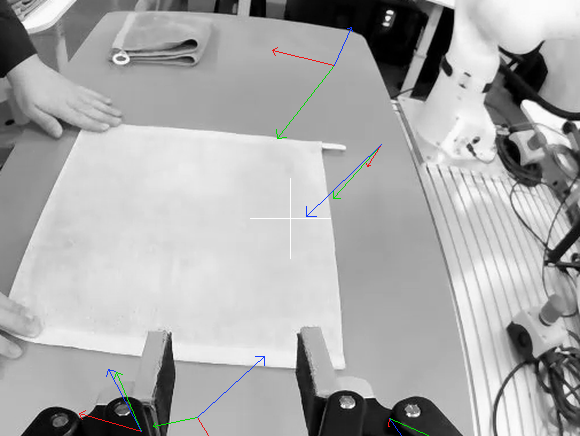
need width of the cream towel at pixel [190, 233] ~35.8 centimeters
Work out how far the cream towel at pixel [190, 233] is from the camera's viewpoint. ~47.6 centimeters
